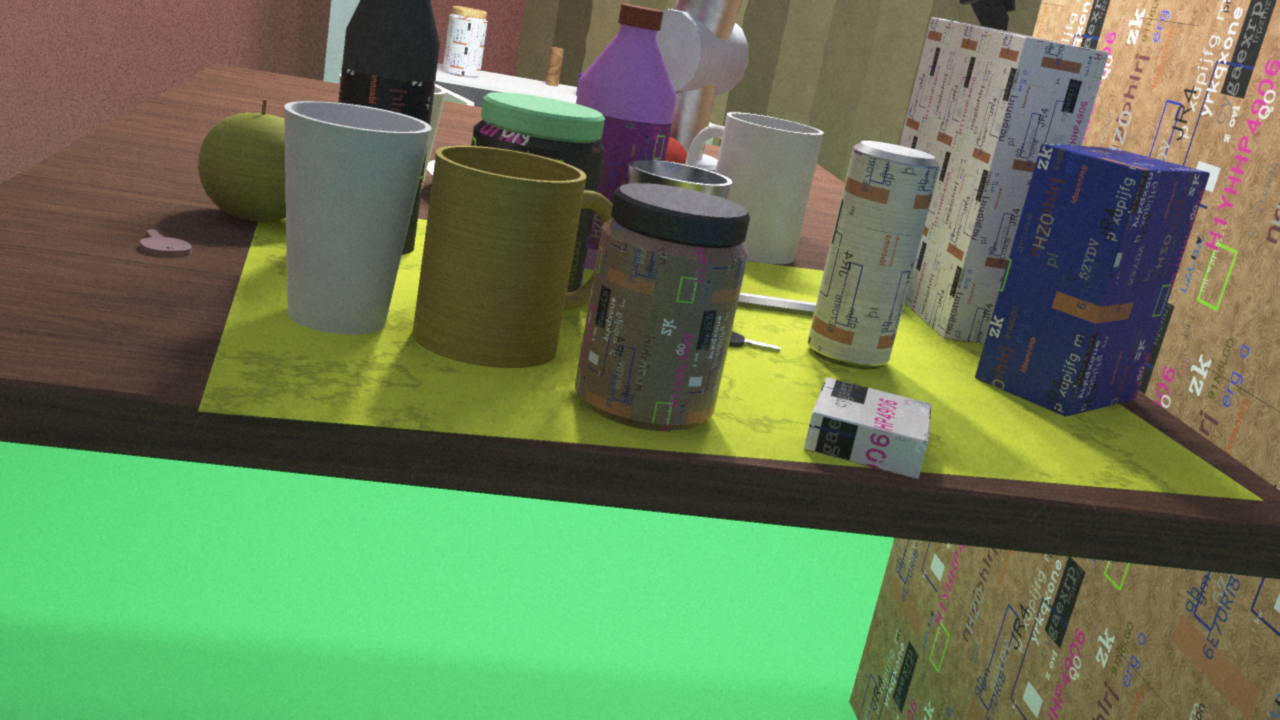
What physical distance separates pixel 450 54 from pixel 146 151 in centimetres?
175.0

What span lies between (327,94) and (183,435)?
945 mm

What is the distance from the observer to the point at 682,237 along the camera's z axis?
0.56 metres

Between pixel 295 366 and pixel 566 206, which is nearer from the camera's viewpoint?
pixel 295 366

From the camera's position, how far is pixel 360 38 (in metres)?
0.76

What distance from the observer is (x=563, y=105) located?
2.455 feet

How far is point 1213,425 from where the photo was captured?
45.12 inches

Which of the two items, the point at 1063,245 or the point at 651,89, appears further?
the point at 651,89

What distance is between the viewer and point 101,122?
3.97 m

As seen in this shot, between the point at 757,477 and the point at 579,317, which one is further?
the point at 579,317

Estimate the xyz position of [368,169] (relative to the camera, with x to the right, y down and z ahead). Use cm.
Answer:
(-13.6, -9.5, 61.2)

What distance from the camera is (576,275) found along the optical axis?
0.75 metres

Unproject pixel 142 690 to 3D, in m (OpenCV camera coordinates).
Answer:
(-0.668, 0.444, 1.640)

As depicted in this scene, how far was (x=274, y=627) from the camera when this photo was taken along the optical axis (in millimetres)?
1834

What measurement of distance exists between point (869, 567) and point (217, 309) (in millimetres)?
1922

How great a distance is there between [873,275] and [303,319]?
1.090 feet

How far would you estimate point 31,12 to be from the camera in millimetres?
3682
